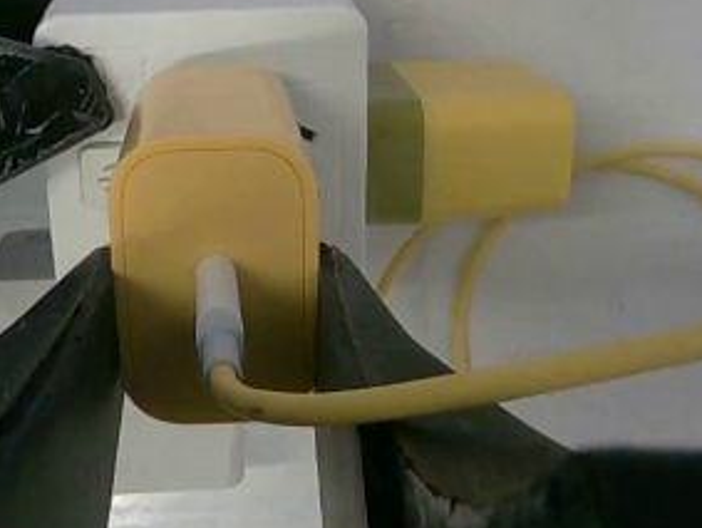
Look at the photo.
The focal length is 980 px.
Prompt: Work out how far the surface at (343,506) is from the camera's viewpoint. [m]
Response: 0.110m from the camera.

Prompt: Need depth of the surface at (311,244) from the camera. [m]
Response: Approximately 0.132m.

Prompt: How far is the surface at (561,132) from the surface at (281,340), in m?
Response: Approximately 0.100m.

Prompt: Camera distance of the surface at (514,427), in m?
Response: Looks like 0.088m.

Prompt: How far does the camera sit from the surface at (561,132), in m?
Response: 0.213m.

Prompt: Between the surface at (415,308) and the surface at (514,427), what's the distance, in m?
Response: Roughly 0.161m.

